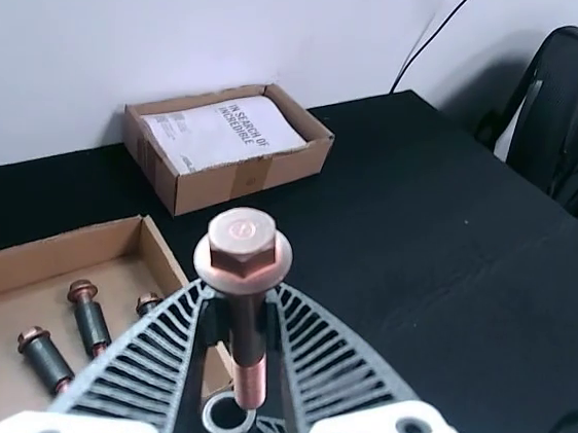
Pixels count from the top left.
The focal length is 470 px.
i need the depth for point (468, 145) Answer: Around 642 millimeters
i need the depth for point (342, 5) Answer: Around 500 millimeters
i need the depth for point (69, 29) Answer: Around 372 millimeters
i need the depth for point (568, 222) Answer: Around 577 millimeters
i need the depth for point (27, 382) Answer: Around 282 millimeters
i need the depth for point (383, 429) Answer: Around 72 millimeters
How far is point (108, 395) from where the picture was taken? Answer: Around 82 millimeters
